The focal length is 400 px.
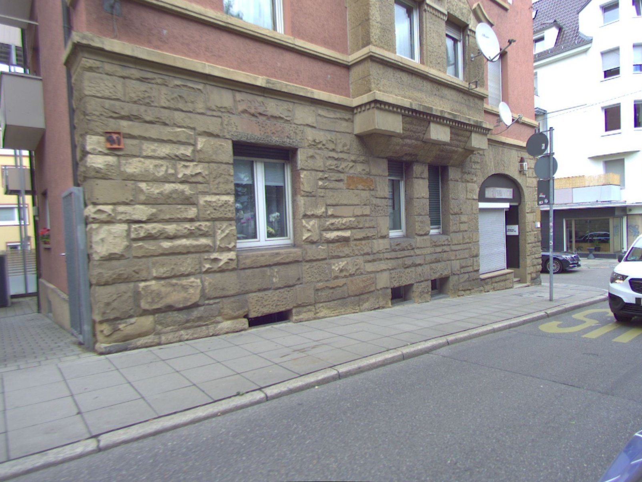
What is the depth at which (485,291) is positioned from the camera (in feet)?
37.0

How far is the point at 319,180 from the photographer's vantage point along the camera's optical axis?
741 centimetres

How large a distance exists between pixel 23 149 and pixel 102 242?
8.22 metres

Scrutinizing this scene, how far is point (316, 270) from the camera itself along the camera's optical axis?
7389 mm

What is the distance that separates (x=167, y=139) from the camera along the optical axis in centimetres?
565

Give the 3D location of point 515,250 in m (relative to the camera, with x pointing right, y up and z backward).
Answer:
(6.64, -0.30, -13.52)

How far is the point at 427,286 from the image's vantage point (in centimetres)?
960

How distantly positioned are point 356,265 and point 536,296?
5.52 meters

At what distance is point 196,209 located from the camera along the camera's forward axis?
5.94 meters

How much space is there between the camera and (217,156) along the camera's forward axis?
6105 millimetres

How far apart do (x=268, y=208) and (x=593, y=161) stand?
1015 inches

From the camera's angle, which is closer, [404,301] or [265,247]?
[265,247]

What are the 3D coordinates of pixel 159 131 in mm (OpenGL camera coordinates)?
(-2248, 1461, -5566)

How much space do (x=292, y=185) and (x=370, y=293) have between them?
275 cm

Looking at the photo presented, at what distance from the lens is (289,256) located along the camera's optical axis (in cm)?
697

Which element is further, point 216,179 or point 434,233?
point 434,233

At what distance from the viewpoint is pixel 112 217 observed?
17.1 feet

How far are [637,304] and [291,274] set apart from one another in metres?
6.18

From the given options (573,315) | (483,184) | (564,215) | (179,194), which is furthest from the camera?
(564,215)

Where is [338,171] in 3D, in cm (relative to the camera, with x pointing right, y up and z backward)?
(34, 129, -772)

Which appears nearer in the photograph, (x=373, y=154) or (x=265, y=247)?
(x=265, y=247)

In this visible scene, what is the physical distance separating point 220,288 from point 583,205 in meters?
24.7

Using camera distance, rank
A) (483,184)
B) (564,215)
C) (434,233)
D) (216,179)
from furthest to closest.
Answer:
(564,215) > (483,184) > (434,233) > (216,179)
